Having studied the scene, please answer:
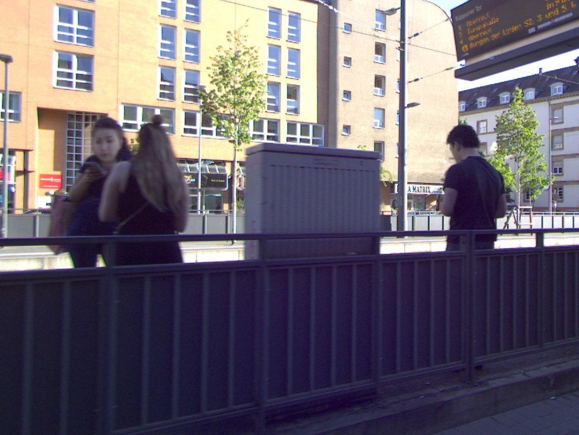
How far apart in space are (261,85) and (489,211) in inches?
429

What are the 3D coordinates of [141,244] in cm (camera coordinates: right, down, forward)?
(-70, 12, 237)

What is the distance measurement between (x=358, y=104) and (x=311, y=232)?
37.2m

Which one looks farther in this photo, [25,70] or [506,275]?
[25,70]

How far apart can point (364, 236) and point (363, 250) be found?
0.26 ft

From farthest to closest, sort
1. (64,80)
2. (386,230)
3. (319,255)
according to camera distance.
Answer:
1. (64,80)
2. (386,230)
3. (319,255)

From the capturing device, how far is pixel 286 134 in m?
40.2

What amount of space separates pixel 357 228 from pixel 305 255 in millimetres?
379

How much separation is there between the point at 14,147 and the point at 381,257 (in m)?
32.4

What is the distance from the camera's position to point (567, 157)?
177 ft

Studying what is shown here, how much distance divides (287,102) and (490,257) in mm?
34723

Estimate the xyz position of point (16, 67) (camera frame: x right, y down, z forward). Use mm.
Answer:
(-16104, -8640, 29777)

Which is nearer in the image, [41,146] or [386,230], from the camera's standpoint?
[386,230]

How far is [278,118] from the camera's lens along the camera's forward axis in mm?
36355

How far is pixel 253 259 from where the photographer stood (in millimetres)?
11554

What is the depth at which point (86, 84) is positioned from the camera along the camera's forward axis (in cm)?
3410

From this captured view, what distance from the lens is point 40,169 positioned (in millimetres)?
31622

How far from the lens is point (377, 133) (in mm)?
39090

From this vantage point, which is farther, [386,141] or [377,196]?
[386,141]

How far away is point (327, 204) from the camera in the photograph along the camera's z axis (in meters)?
2.64

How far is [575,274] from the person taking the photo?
3445 millimetres

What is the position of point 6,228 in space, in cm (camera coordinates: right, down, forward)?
(-706, 25, 1282)

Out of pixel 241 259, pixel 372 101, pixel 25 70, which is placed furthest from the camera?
pixel 372 101
